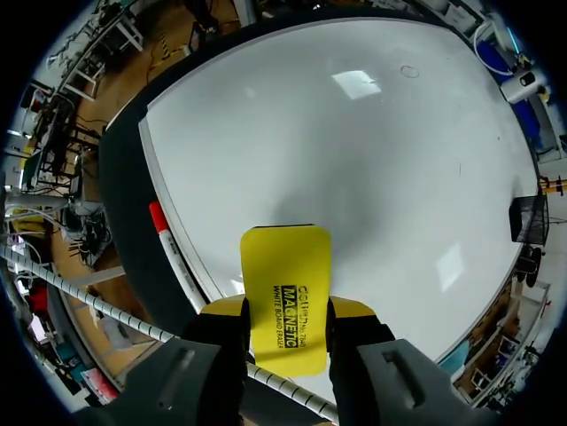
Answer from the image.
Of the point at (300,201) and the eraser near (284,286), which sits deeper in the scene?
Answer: point at (300,201)
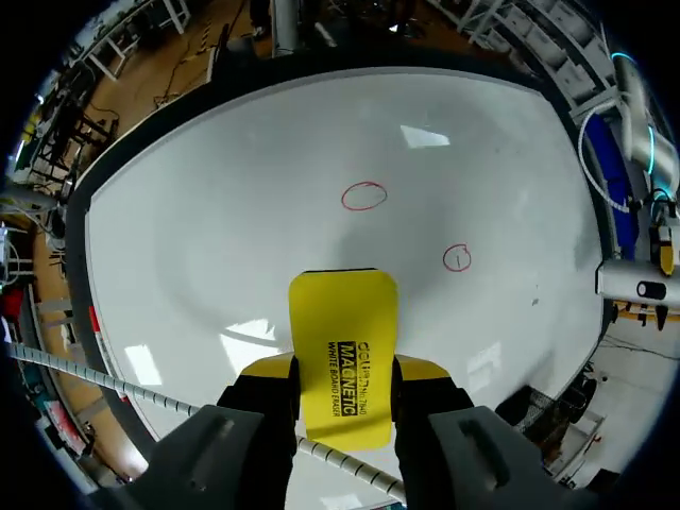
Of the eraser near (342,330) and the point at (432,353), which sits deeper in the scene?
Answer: point at (432,353)
